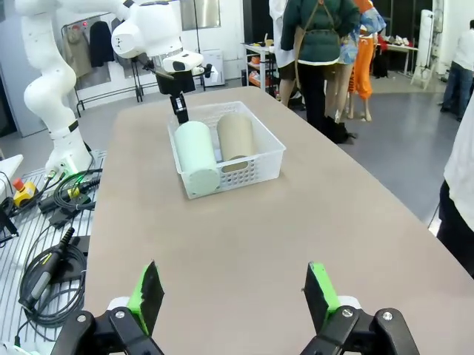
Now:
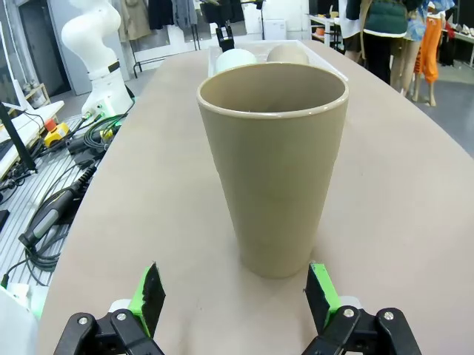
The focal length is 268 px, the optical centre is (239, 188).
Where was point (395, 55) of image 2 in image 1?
[328, 79]
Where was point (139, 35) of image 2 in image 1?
[81, 74]
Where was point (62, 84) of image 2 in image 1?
[7, 126]
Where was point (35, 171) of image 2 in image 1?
[17, 235]
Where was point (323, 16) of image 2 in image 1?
[258, 45]
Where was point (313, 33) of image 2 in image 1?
[249, 62]
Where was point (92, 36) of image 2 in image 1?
[53, 98]
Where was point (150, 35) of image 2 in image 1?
[92, 73]
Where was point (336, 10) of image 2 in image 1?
[271, 38]
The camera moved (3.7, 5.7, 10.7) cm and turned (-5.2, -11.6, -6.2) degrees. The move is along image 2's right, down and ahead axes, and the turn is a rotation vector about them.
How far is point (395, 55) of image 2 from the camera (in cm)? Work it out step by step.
In image 1: (328, 79)
Lens distortion: too large to triangulate
Estimated depth ≈ 169.7 cm
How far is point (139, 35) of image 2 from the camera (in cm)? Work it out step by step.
In image 1: (81, 74)
Lens distortion: too large to triangulate
Estimated depth ≈ 322.3 cm
